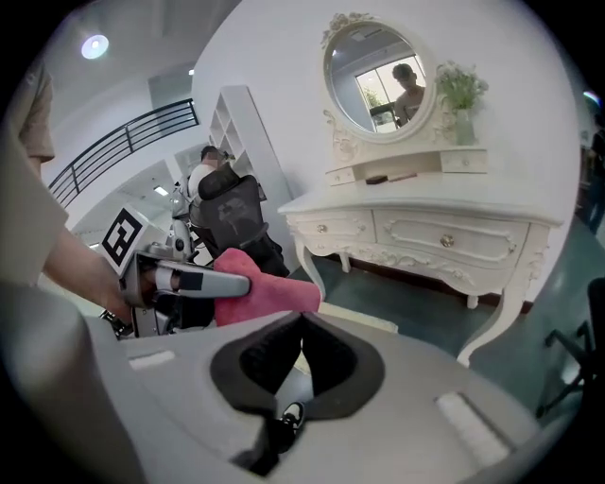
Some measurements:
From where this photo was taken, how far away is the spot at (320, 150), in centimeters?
I'd say 84.5cm.

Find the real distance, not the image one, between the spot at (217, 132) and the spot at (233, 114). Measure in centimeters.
approx 65.2cm

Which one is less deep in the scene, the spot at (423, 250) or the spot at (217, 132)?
The spot at (423, 250).

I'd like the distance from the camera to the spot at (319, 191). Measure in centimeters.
Estimated at 75.7cm.

